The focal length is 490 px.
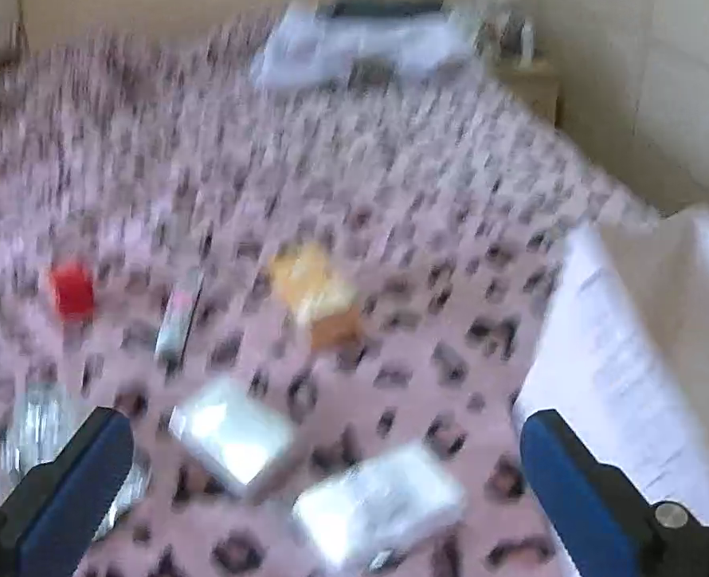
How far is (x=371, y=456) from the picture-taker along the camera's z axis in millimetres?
339

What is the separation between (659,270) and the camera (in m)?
0.269

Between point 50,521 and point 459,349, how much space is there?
0.360 m

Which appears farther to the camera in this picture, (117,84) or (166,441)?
(117,84)

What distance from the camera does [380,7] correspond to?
0.973m

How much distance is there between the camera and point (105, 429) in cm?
9.6

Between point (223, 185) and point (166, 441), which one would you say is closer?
point (166, 441)

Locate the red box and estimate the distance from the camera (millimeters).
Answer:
[70, 290], 440 millimeters

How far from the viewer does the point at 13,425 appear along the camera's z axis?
1.031ft

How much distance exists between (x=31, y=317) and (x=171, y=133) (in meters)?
0.515

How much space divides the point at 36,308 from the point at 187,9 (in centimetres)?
152.2

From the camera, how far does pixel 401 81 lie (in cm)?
100.6

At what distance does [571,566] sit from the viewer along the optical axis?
259mm

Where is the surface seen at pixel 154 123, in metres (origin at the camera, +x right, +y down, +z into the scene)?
(-0.400, -0.331, 0.891)

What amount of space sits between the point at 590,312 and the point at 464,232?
30.7cm

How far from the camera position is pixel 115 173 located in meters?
0.687

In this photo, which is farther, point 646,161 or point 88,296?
point 646,161

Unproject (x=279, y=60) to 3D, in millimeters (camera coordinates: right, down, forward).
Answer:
(-164, -508, 1004)
